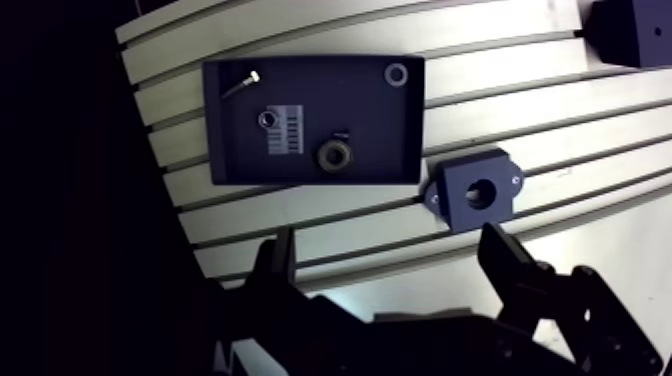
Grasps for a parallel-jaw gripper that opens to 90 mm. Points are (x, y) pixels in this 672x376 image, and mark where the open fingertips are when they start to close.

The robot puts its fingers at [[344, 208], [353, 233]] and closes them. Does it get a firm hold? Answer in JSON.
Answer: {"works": false, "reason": "misses"}

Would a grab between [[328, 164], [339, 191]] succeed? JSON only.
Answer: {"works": true}

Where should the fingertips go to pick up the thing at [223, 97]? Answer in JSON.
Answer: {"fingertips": [[315, 166], [315, 189]]}

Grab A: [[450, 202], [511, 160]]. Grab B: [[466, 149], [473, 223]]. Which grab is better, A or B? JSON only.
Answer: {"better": "B", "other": "finger_hits_object"}

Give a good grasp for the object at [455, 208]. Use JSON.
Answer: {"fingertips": [[486, 143], [490, 218]]}

